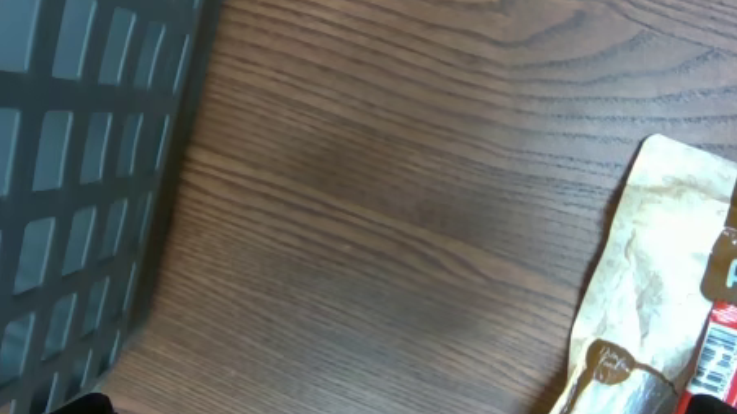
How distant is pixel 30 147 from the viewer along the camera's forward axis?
0.16 m

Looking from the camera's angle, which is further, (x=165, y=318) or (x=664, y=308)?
(x=165, y=318)

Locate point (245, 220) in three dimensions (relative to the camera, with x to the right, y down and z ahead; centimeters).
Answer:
(-6.7, 0.8, 29.2)

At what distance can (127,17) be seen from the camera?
0.626ft

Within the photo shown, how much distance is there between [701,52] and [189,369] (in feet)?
1.03

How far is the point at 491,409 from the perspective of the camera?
0.905ft

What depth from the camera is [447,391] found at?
280 millimetres

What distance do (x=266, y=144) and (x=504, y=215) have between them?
5.08 inches

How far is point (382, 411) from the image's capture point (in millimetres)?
289

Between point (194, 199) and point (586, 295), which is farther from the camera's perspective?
point (194, 199)

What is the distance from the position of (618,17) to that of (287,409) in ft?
0.88

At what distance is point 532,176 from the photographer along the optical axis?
257 millimetres

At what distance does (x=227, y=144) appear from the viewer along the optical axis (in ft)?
0.95

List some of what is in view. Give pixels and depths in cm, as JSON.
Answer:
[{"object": "pouch", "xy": [729, 334], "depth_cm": 21.9}]

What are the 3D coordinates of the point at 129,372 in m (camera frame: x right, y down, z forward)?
(-0.144, 0.100, 0.320)

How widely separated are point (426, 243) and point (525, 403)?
100 millimetres

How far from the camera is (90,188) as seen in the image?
203 millimetres

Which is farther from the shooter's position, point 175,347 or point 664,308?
point 175,347
